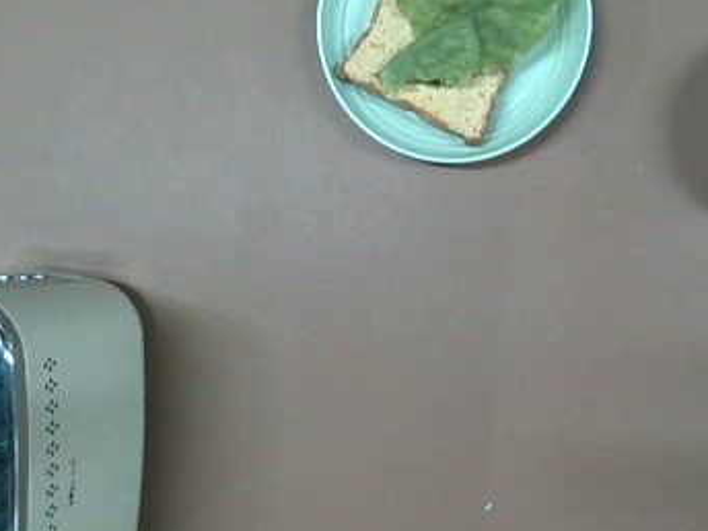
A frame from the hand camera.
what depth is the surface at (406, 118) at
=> 600 millimeters.
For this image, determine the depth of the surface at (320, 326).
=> 627 millimeters.
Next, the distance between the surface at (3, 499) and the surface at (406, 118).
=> 366 millimeters.
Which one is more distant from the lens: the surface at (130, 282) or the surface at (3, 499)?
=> The surface at (130, 282).
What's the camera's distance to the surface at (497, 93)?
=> 579 millimeters.
